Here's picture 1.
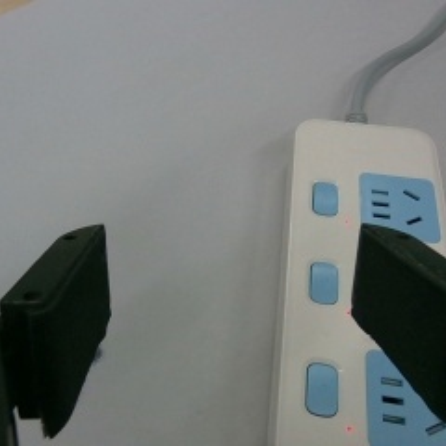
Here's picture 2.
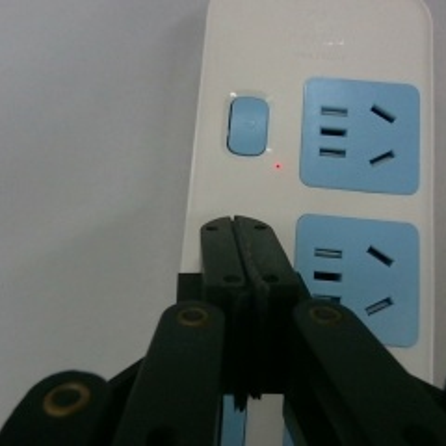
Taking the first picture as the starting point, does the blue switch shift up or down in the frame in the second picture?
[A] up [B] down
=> A
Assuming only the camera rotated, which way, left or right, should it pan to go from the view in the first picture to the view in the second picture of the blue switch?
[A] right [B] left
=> A
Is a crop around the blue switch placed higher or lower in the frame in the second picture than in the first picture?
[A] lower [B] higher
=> B
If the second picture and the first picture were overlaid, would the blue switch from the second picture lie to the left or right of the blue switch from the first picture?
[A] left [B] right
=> A
